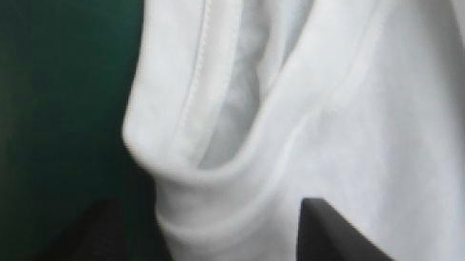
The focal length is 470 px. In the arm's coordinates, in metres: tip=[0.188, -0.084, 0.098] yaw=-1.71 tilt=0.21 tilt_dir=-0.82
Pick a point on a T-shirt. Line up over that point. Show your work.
T-shirt: at (223, 142)
Where the gripper would land: (208, 208)
Gap right in the image ≈ 0.006 m
Gap up in the image ≈ 0.018 m
Image right, in the arm's axes = (cos(yaw), sin(yaw)) = (cos(-1.71), sin(-1.71)) = (-0.139, -0.990)
Image up, in the arm's axes = (-sin(yaw), cos(yaw)) = (0.990, -0.139)
Move = gap right × image right + gap up × image up = 0.006 × (-0.139, -0.990) + 0.018 × (0.990, -0.139) = (0.017, -0.008) m
Goal = tip + move = (0.188, -0.084) + (0.017, -0.008) = (0.205, -0.092) m
Distance to move = √(0.017² + (-0.008)²) = 0.019 m
Lined up before moving (within 0.02 m)? 0.019 < 0.02, so yes
